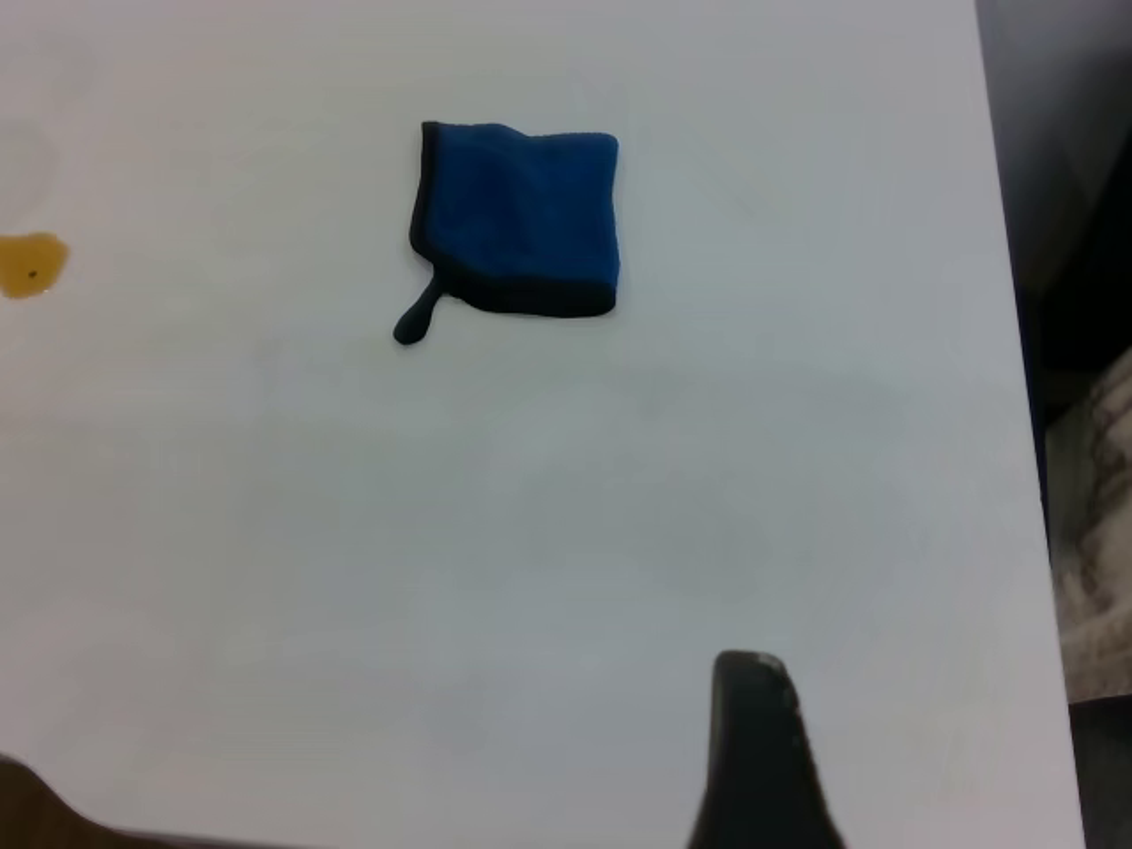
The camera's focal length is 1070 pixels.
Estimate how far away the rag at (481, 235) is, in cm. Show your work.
Real size ≈ 11.2 cm
Edge pixels: (408, 233), (615, 239)
Apparent size = √((615 - 408)² + (239 - 233)²) = 207 px
Distance from the camera = focal length × real size / apparent size = 1070 × 11.2 / 207 = 57.9 cm
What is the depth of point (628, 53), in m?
0.66
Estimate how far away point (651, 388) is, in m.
0.55
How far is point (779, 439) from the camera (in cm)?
53.1
